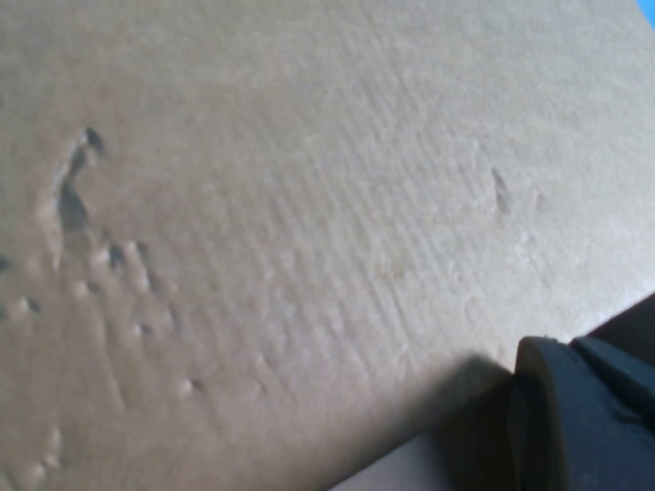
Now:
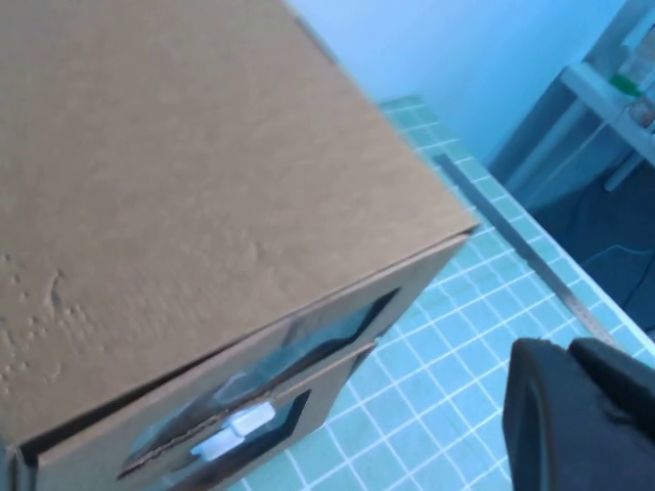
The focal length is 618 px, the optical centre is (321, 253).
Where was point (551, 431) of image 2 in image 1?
on the gripper
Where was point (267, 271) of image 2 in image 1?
[517, 239]
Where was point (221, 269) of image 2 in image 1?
[440, 215]
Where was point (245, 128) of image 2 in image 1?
out of view
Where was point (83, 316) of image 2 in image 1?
[142, 278]
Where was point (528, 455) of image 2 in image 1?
on the gripper
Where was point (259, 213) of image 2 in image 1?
[495, 111]
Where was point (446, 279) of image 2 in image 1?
hidden
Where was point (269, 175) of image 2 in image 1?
[504, 43]
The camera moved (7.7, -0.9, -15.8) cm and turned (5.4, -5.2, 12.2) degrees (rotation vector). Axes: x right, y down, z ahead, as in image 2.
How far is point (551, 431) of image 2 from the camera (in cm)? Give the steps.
In image 1: it moves with the camera, so can't triangulate
Estimated depth ~ 8.3 cm
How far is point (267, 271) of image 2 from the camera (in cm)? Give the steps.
In image 1: (517, 239)
Lens distortion: small
Corrected for the turn = (517, 239) rotated by (-5.4, 5.2, -12.2) degrees = (579, 249)
Parallax in x = 579 - 267 = 312 px
Pixels from centre = 579 - 321 = 258 px
Depth = (focal length * move right - pixels from centre * move ahead) / parallax = (618 * 7.7 - 258 * (-15.8)) / 312 = (4758.6 - (-4076.4)) / 312 = 8835 / 312 = 28.3 cm
